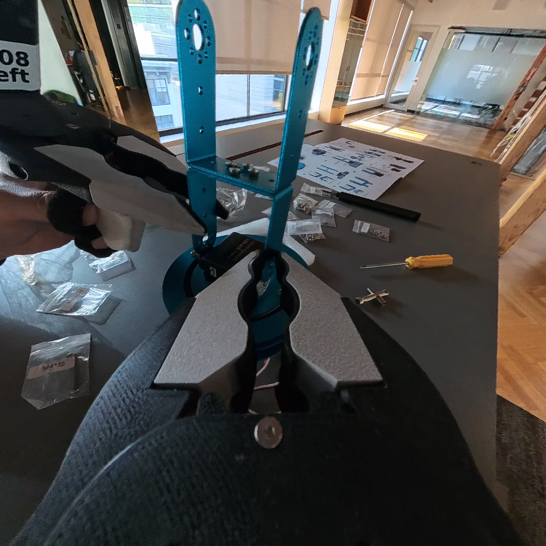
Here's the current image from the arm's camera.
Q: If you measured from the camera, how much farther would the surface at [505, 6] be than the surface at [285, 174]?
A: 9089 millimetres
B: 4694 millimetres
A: B: 4694 millimetres
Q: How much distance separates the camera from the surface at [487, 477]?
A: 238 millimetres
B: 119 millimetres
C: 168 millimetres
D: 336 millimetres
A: C: 168 millimetres
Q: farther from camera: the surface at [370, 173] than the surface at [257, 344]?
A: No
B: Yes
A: B: Yes
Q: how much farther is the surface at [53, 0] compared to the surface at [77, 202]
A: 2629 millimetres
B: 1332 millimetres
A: A: 2629 millimetres
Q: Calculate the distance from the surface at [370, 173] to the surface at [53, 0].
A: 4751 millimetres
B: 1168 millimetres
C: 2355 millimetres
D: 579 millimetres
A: A: 4751 millimetres
